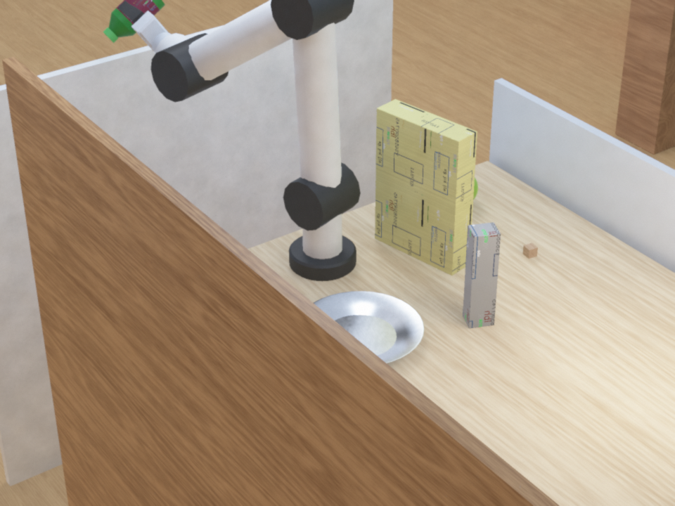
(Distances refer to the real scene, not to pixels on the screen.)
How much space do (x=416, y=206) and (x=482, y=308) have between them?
262 millimetres

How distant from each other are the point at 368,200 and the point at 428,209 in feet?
2.551

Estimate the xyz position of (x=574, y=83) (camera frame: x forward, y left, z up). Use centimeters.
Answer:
(477.0, -83.5, 59.8)

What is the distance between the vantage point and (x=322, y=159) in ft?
7.973

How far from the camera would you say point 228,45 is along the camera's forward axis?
238.7cm

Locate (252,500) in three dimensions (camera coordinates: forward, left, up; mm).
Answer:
(1878, 117, -342)

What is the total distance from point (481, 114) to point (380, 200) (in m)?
2.038

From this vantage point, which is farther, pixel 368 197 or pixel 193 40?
pixel 368 197

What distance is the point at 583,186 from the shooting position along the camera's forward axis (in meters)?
2.720

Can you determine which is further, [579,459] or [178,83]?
[178,83]

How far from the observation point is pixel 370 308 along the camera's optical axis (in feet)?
8.035

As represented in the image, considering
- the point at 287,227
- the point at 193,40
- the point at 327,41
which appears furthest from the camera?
the point at 287,227

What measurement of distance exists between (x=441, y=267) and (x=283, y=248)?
31.3cm

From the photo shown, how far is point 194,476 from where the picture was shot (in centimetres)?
203.9

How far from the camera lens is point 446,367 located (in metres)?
2.317

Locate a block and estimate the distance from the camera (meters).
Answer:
(530, 250), 2.594 meters

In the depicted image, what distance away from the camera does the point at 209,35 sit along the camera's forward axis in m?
2.424

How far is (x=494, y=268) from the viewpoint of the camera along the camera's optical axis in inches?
92.58
